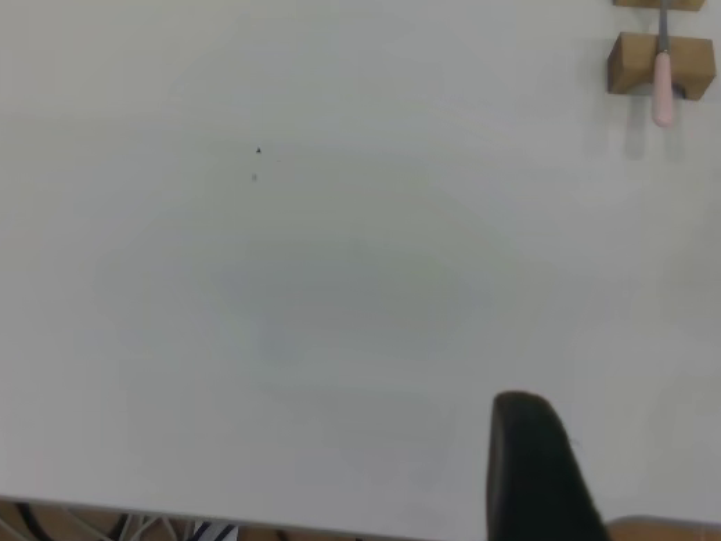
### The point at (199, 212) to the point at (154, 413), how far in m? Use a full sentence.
As the crow flies, the point at (199, 212) to the point at (154, 413) is 0.133 metres.

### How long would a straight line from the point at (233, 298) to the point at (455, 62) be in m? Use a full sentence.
The actual distance between the point at (233, 298) and the point at (455, 62) is close to 0.233 metres.

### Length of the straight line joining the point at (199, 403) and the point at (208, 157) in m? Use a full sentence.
The Euclidean distance from the point at (199, 403) to the point at (208, 157) measures 0.169 metres.

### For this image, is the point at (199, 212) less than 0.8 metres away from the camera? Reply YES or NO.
YES

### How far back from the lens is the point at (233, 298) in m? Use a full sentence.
The point at (233, 298) has a depth from the camera of 0.520 metres.

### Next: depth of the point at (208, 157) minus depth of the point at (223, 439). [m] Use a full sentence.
From the viewpoint, the point at (208, 157) is farther than the point at (223, 439) by approximately 0.079 metres.

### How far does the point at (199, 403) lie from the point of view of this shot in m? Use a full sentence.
Seen from the camera, the point at (199, 403) lies at a depth of 0.492 metres.

